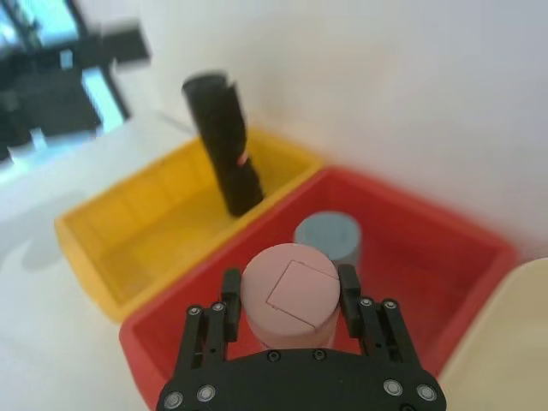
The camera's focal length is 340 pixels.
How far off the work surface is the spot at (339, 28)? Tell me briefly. The spot at (339, 28) is 7.5 inches above the work surface.
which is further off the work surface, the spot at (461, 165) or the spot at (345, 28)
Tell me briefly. The one that's higher is the spot at (345, 28).
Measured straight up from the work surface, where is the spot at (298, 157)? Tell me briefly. Relative to the work surface, the height of the spot at (298, 157) is 2.7 inches.
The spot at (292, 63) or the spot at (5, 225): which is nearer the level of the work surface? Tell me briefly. Of the spot at (292, 63) and the spot at (5, 225), the spot at (5, 225) is lower.
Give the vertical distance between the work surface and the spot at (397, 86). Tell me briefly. The spot at (397, 86) is 6.0 inches above the work surface.
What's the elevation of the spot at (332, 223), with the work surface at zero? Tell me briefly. Relative to the work surface, the height of the spot at (332, 223) is 3.3 inches.
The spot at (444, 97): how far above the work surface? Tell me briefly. Measured up from the work surface, the spot at (444, 97) is at 5.9 inches.
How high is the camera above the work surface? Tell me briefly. The camera is 11.0 inches above the work surface.
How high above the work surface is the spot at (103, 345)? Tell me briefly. Relative to the work surface, the height of the spot at (103, 345) is 0.0 inches.
